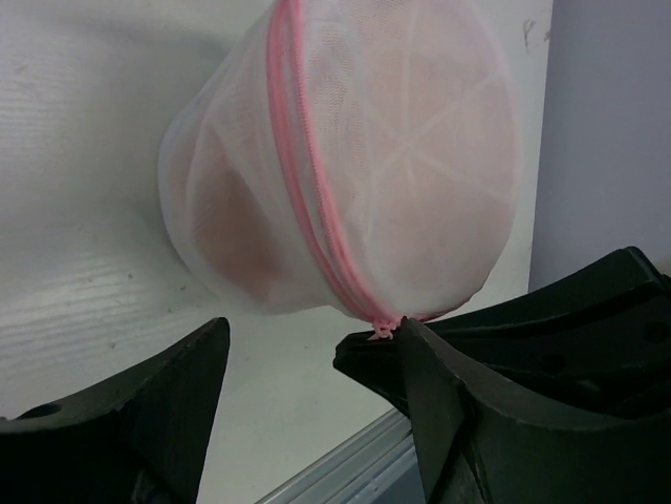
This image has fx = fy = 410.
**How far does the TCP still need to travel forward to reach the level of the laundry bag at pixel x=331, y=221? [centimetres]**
1.7 cm

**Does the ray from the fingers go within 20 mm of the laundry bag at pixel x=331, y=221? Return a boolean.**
false

